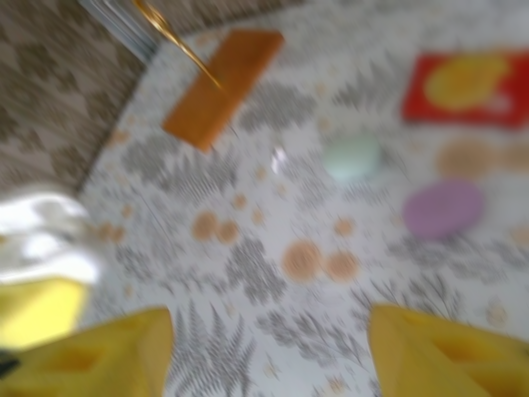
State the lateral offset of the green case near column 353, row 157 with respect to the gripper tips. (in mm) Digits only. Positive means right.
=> +84
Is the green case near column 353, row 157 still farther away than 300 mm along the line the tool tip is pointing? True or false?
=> False.
